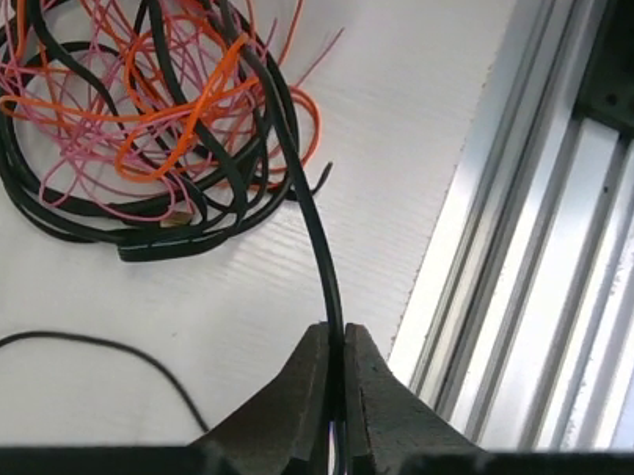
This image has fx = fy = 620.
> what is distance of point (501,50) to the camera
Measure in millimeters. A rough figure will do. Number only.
332
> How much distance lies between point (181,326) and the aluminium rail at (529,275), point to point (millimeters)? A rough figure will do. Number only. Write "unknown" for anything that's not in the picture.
181
